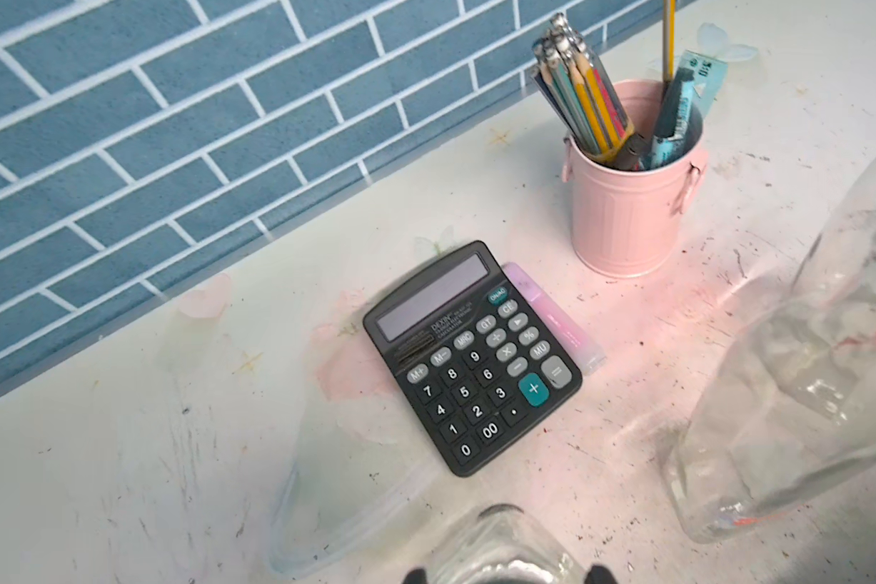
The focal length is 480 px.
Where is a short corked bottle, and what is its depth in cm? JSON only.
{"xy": [824, 394], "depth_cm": 15.4}
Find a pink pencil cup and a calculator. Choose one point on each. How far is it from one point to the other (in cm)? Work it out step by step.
Pink pencil cup: at (625, 207), depth: about 34.6 cm
Calculator: at (482, 368), depth: about 36.6 cm
Gap in the image plane: about 15.2 cm
Depth gap = 36.6 - 34.6 = 2.0 cm
Distance = sqrt(gap in the image plane^2 + depth gap^2) = sqrt(15.2^2 + 2.0^2) = 15.3 cm
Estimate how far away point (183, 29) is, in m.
0.36
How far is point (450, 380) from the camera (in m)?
0.36
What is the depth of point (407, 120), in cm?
51.9
